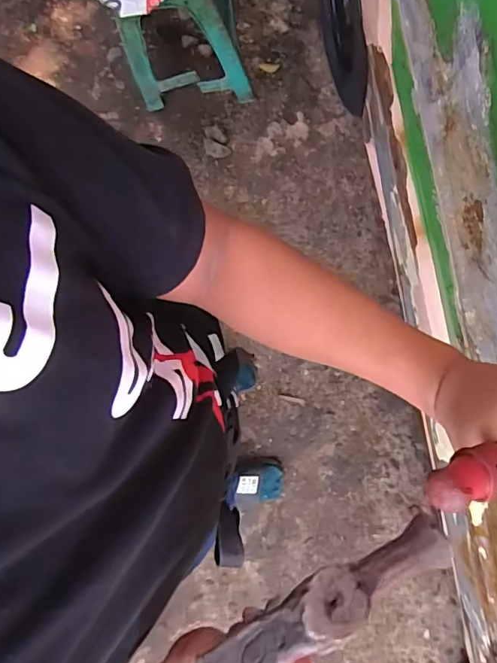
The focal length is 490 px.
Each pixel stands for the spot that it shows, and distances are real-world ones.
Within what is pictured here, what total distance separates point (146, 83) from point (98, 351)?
1.251 metres

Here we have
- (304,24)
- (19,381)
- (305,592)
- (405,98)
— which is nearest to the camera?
(305,592)

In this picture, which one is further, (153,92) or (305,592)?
(153,92)

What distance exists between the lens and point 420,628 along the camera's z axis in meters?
1.371

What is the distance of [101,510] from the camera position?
274 millimetres

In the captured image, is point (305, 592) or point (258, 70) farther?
point (258, 70)

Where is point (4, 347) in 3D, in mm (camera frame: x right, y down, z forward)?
(-98, 4, 208)

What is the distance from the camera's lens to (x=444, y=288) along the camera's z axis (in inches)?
28.16

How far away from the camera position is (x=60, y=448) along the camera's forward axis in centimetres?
23.9

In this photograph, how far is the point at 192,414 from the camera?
1.273 ft

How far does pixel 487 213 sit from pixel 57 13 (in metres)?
1.468

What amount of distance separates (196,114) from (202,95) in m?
0.057

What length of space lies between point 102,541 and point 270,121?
130.0 cm

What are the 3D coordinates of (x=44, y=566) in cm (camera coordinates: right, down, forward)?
(-8.9, 10.0, 24.1)

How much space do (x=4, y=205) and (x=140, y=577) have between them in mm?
235

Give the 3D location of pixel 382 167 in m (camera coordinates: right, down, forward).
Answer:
(0.257, -0.317, 0.899)

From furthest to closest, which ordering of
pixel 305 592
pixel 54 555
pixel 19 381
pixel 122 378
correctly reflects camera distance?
pixel 122 378 > pixel 54 555 > pixel 19 381 > pixel 305 592

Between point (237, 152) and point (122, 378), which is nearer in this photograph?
point (122, 378)

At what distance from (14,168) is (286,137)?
1.265 meters

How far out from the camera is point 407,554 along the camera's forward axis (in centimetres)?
20.9

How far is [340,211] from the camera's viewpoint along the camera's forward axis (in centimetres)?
136.8

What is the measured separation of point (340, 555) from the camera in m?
1.374

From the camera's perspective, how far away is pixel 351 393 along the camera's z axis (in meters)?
1.401
